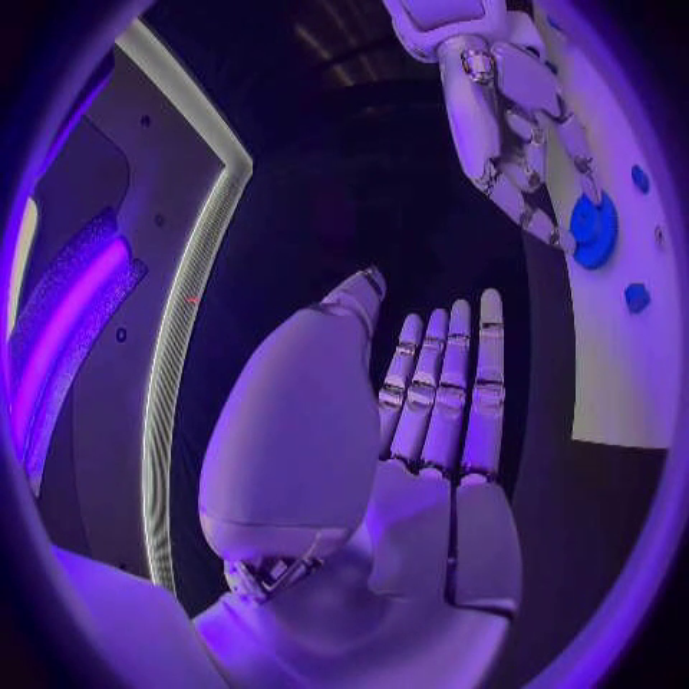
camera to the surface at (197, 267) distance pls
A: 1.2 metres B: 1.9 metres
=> A
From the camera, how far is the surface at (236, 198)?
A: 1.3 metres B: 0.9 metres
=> A
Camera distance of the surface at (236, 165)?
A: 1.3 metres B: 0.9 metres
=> A
